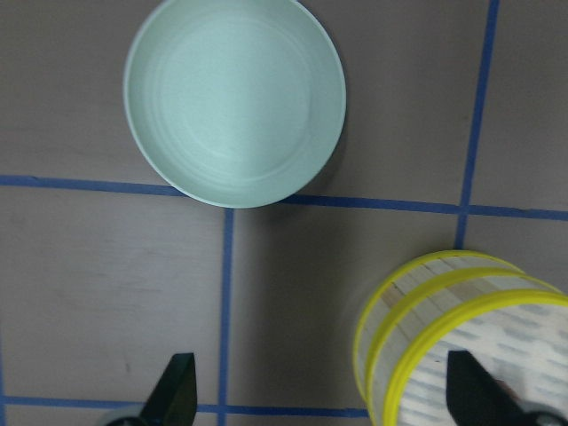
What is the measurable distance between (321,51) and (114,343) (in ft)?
1.20

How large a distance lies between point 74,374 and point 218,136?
302 mm

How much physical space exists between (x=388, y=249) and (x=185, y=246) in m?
0.21

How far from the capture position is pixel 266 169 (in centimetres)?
41.0

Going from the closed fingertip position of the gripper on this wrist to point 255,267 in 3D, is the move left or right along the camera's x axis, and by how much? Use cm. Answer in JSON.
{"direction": "left", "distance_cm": 4.6}

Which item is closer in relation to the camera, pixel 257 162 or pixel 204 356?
pixel 257 162

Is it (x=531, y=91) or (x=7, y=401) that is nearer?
(x=531, y=91)

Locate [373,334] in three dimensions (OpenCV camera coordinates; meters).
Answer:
(0.082, 0.117, 0.393)

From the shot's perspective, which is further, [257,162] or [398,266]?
[398,266]

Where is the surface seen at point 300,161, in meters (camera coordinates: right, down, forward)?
(0.012, -0.050, 0.403)

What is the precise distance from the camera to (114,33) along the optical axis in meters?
0.39

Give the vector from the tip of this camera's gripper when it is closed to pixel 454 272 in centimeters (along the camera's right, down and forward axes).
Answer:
(14.2, -0.3, 21.8)

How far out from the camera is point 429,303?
35.0 cm

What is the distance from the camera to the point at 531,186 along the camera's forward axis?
42.7cm

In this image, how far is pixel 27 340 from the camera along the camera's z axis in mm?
435

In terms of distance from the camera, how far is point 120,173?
40.9 centimetres

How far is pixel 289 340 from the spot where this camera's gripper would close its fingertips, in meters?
0.30

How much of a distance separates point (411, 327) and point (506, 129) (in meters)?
0.23

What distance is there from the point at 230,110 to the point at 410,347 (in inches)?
10.53

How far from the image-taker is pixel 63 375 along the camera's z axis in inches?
17.45

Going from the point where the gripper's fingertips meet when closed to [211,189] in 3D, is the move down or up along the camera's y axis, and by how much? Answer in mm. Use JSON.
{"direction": "up", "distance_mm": 81}

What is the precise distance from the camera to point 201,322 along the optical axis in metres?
0.44

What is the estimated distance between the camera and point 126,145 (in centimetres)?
40.4

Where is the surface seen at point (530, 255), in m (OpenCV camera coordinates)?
(0.260, 0.046, 0.440)

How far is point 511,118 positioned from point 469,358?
351 millimetres
